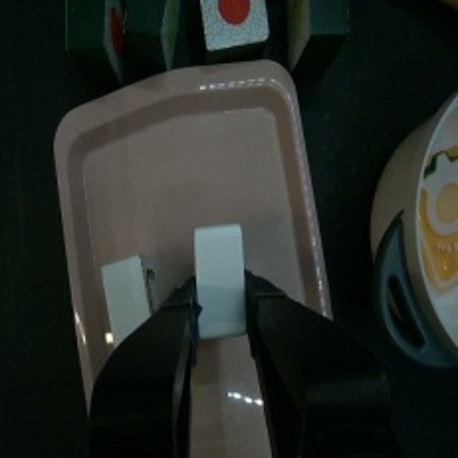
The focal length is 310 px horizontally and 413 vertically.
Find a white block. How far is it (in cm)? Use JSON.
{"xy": [219, 250], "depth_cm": 12.9}
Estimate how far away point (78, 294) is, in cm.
19.3
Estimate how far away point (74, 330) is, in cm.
20.2
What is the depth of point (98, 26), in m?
0.166
